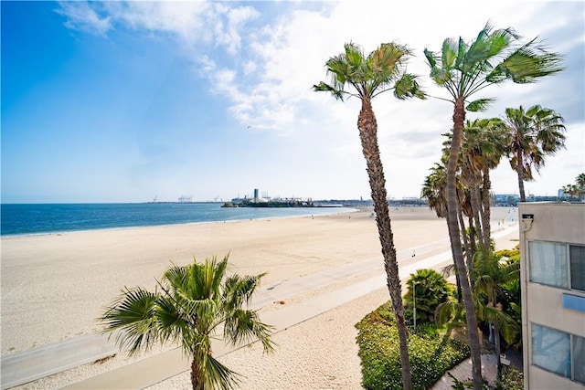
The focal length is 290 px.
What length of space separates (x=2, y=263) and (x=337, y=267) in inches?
1195

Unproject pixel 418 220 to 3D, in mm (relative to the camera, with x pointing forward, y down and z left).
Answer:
(71688, 6408, -31466)

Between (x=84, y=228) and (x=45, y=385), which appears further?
(x=84, y=228)

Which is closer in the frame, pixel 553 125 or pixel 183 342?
pixel 183 342

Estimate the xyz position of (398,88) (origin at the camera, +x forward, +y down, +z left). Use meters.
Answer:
(8.19, -3.06, -3.04)

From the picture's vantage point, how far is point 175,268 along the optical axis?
6613 mm

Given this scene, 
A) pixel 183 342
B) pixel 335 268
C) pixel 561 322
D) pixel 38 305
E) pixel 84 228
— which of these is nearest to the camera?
pixel 183 342

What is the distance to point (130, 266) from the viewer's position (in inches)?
965

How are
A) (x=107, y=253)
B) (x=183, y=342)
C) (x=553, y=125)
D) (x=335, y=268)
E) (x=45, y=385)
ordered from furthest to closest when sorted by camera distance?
(x=107, y=253) > (x=335, y=268) > (x=553, y=125) > (x=45, y=385) > (x=183, y=342)

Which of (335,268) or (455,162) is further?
(335,268)

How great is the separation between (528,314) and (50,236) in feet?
196

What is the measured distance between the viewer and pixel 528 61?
21.2 feet

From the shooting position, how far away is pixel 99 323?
522 inches

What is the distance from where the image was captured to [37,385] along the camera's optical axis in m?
8.92

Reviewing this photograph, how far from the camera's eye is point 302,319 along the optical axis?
13.4 meters

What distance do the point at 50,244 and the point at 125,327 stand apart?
4326cm

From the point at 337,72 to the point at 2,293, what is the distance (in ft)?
78.9

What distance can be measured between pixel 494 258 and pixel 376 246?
22956 millimetres

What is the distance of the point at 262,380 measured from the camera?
9.13m

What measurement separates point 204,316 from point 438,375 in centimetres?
848

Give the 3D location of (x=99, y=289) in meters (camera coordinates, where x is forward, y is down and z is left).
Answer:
(18.44, 6.12, 12.45)

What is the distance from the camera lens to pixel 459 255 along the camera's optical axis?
807cm

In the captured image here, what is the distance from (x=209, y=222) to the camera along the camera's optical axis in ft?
244
